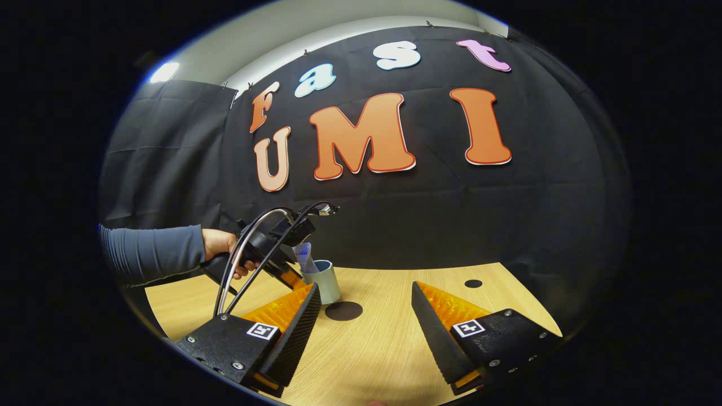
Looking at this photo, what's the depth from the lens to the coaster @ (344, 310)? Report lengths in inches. 14.4in.
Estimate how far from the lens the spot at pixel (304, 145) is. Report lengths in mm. 641mm.
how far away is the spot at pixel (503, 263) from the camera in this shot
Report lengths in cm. 44.3cm.
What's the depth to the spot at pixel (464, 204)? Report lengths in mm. 470mm.
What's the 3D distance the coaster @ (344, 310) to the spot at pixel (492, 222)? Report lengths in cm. 50.0cm.
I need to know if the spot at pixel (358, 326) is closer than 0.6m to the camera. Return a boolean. True
